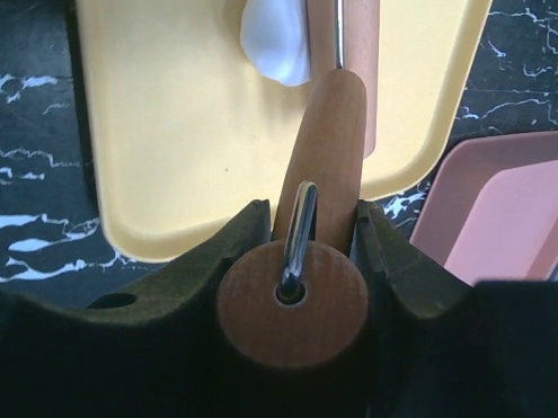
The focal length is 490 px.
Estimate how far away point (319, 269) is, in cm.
9.0
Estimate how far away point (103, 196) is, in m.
0.219
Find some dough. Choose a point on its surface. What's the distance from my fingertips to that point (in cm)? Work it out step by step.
Where the fingertips would meet: pixel (308, 210), depth ≈ 14.9 cm
Dough: pixel (275, 9), depth ≈ 19.5 cm
Ahead = object depth - fingertip depth = 19.5 - 14.9 = 4.6 cm
Right of the fingertips ≈ -1.6 cm
Down from the fingertips ≈ -7.5 cm
Distance = √(ahead² + right² + down²) = √(4.6² + (-1.6)² + (-7.5)²) = 8.9 cm
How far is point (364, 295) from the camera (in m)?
0.085
